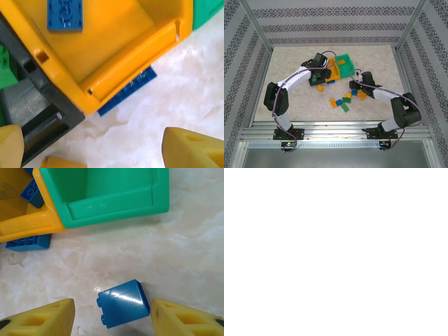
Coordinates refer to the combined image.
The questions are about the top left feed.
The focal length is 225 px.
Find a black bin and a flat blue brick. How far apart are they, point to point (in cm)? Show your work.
Black bin: pixel (49, 125), depth: about 17.5 cm
Flat blue brick: pixel (132, 85), depth: about 20.6 cm
Offset across the image: about 7.5 cm
Depth offset = 20.6 - 17.5 = 3.1 cm
Distance = sqrt(offset across the image^2 + depth offset^2) = sqrt(7.5^2 + 3.1^2) = 8.1 cm
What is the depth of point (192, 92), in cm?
23.0
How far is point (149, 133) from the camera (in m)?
0.223
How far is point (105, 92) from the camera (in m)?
0.185
